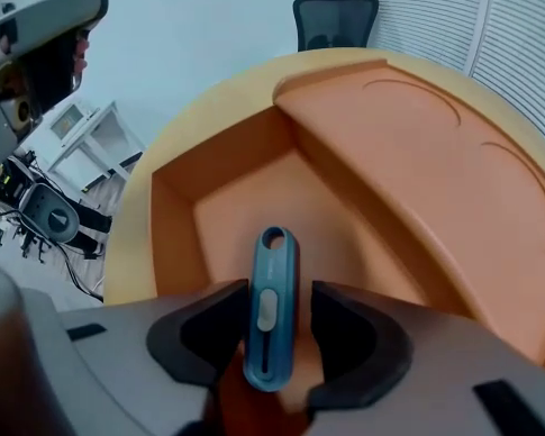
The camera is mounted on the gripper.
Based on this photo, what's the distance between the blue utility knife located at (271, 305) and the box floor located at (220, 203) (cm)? 10.8
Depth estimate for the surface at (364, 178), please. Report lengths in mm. 71
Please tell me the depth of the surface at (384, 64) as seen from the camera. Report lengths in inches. 4.4
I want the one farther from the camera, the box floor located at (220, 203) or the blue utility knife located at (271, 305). box floor
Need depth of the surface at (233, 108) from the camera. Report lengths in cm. 26.4
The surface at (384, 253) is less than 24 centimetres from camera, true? Yes.
